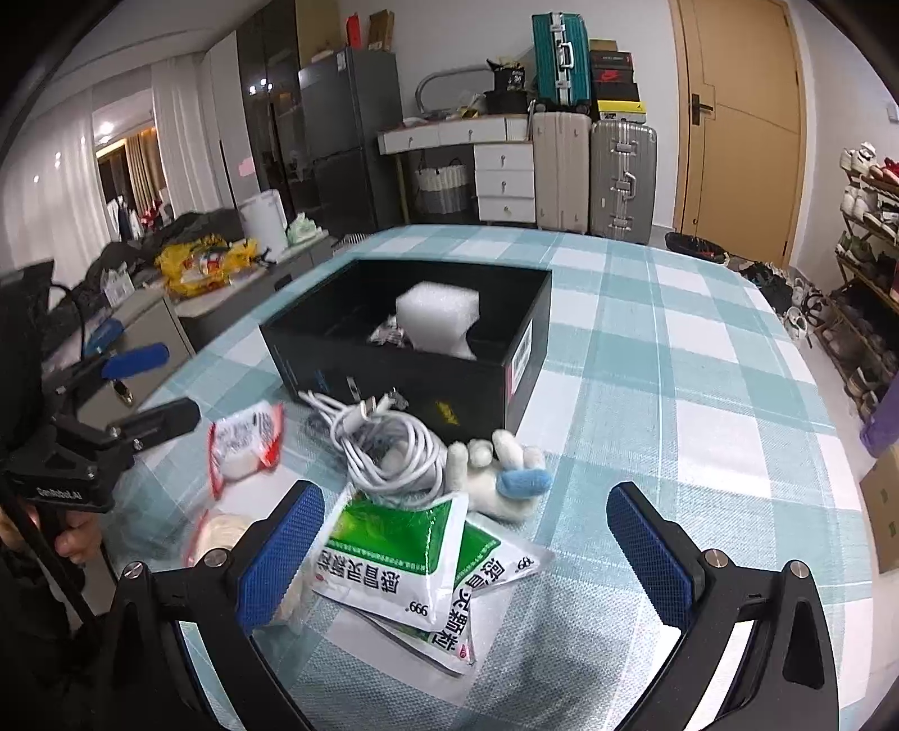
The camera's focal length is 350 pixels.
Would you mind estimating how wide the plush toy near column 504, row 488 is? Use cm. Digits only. 4.8
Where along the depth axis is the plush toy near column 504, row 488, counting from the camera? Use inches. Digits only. 6.2
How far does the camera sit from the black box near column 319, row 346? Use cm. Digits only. 19.1
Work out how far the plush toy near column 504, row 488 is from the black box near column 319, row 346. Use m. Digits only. 0.131
